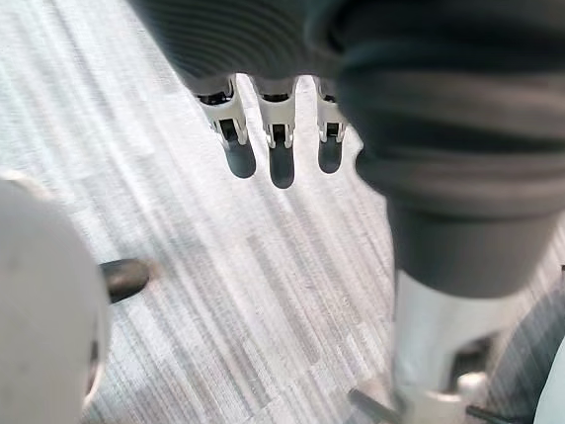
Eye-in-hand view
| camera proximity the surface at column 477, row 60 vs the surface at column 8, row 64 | The surface at column 477, row 60. |
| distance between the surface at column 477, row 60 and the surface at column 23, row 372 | 0.232 m. |
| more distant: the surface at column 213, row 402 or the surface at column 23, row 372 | The surface at column 213, row 402. |
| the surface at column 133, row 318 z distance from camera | 0.491 m. |
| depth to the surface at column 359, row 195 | 0.679 m. |
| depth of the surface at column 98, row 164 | 0.507 m. |
